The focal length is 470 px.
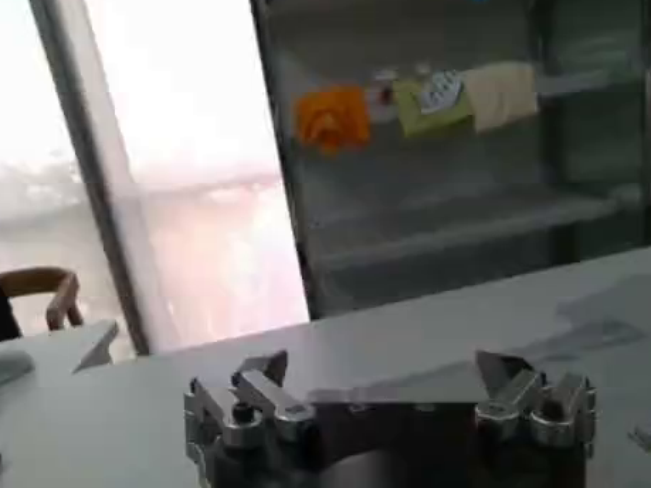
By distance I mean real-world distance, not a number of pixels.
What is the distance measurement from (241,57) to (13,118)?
2.762ft

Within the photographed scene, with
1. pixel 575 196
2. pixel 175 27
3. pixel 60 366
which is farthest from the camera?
pixel 175 27

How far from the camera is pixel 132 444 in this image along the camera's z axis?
0.500 m

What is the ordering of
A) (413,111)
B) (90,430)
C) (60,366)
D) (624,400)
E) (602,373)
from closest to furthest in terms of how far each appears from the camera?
(624,400) → (602,373) → (90,430) → (60,366) → (413,111)

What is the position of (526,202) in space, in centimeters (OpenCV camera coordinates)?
(64.0, -13.3, 144.6)

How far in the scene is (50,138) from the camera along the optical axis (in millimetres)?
1742

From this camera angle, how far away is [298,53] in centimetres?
151.4

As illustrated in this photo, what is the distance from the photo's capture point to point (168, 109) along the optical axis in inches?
67.14

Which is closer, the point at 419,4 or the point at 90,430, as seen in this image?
the point at 90,430

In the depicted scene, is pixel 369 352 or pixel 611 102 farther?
pixel 611 102

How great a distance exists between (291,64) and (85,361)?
3.665 feet

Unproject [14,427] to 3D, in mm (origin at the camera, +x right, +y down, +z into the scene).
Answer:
(-371, 220, 581)

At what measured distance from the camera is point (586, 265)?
72.9cm

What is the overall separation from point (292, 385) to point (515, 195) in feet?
4.165

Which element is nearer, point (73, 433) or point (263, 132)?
point (73, 433)

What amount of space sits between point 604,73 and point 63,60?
173.2cm

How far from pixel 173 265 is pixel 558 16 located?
159.4cm

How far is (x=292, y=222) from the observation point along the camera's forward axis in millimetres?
1582

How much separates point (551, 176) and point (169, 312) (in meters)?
1.531

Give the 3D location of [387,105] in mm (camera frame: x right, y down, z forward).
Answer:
(166, -363, 1224)

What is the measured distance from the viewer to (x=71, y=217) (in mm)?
1809

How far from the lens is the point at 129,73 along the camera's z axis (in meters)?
1.677

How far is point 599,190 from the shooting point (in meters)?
1.401
